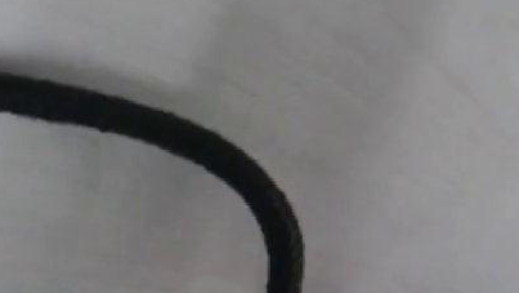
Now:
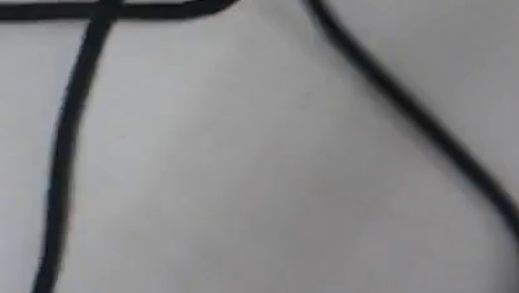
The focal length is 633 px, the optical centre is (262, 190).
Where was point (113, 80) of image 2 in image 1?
out of view
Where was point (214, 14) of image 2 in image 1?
out of view
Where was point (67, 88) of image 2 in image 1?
out of view
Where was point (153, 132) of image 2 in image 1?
out of view
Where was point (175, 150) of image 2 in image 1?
out of view
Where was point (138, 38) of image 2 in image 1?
out of view
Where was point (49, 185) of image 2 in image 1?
out of view
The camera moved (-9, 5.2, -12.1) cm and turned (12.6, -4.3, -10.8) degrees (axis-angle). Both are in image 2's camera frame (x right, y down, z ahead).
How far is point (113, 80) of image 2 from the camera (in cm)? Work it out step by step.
In image 1: out of view, so can't triangulate
Depth ≈ 23.4 cm
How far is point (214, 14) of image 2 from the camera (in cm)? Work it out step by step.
In image 1: out of view, so can't triangulate
Depth ≈ 23.5 cm
